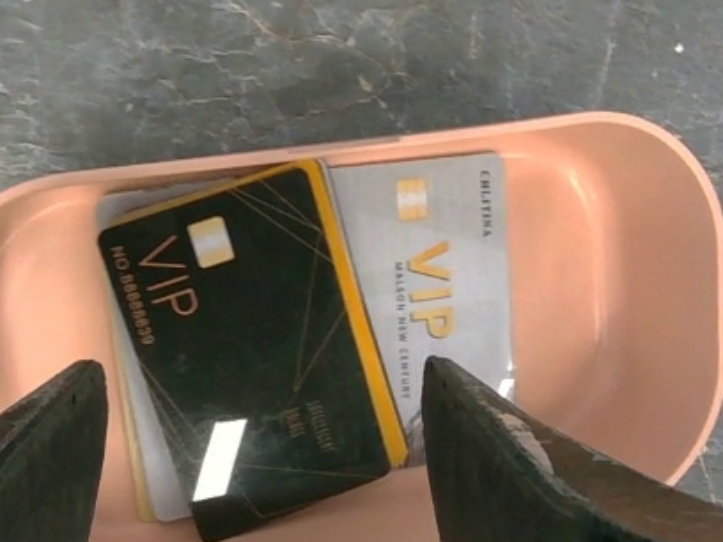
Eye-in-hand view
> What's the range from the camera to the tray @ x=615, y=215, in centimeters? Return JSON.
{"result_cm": 21.4}
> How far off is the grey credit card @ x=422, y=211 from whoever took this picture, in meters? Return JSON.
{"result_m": 0.206}
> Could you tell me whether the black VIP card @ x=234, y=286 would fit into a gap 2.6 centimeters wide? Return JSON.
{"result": false}
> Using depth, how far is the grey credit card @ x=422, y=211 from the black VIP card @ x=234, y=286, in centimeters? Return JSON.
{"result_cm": 5.6}
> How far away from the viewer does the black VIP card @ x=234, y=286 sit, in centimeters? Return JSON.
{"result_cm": 18.9}
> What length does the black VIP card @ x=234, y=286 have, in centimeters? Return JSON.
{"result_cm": 8.5}
